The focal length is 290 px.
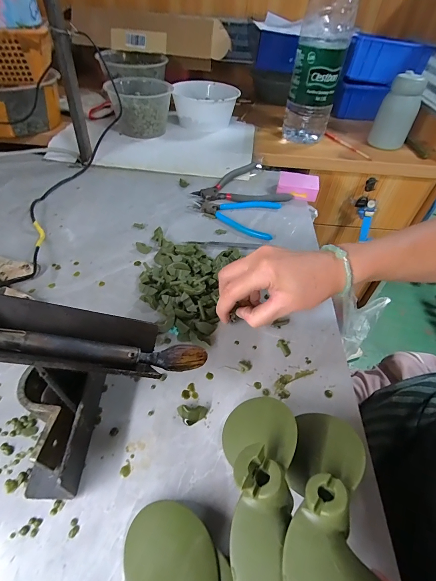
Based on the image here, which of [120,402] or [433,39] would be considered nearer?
[120,402]

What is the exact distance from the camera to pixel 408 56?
2.368ft

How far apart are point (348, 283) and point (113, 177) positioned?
494 millimetres

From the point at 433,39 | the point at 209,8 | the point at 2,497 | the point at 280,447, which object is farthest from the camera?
the point at 209,8

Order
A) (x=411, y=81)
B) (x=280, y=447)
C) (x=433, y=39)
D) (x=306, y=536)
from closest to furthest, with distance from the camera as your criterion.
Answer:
(x=306, y=536), (x=280, y=447), (x=411, y=81), (x=433, y=39)

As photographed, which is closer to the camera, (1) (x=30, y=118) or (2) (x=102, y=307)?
(2) (x=102, y=307)

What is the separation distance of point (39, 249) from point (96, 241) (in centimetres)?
7.5

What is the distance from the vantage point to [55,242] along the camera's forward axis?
1.419 ft

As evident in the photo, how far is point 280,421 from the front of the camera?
0.213 m

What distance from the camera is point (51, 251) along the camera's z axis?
1.362 ft

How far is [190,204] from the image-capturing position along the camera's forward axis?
0.510 meters

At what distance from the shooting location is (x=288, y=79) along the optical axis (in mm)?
788

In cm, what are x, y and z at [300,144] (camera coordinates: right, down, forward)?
(19.8, -35.0, 70.0)

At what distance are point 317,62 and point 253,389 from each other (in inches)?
25.75

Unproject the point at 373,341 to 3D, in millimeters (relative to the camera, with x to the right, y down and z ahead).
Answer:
(622, 204, 1169)

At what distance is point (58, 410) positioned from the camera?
23.3cm

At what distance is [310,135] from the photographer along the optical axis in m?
0.723

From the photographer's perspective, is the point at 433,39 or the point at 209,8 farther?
the point at 209,8

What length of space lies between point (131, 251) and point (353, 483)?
0.365m

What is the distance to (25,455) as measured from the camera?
0.242 m

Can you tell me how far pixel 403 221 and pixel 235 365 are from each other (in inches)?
27.42

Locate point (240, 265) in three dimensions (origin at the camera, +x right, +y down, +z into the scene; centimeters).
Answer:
(2.4, -2.7, 31.2)

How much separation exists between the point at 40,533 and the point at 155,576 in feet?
0.311
